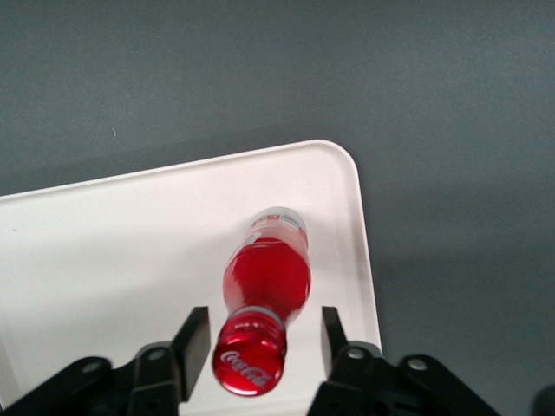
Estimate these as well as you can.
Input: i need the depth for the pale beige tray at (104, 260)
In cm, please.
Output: approximately 31.1 cm
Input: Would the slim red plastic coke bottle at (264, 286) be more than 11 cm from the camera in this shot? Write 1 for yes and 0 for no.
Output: 1
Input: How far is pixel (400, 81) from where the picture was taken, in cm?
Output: approximately 28.2 cm
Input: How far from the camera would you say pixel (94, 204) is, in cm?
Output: approximately 30.2 cm
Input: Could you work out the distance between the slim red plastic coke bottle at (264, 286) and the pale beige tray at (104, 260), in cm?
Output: approximately 21.7 cm
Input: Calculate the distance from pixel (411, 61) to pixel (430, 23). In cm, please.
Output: approximately 3.3 cm
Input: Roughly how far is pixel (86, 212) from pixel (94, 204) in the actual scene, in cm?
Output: approximately 1.1 cm
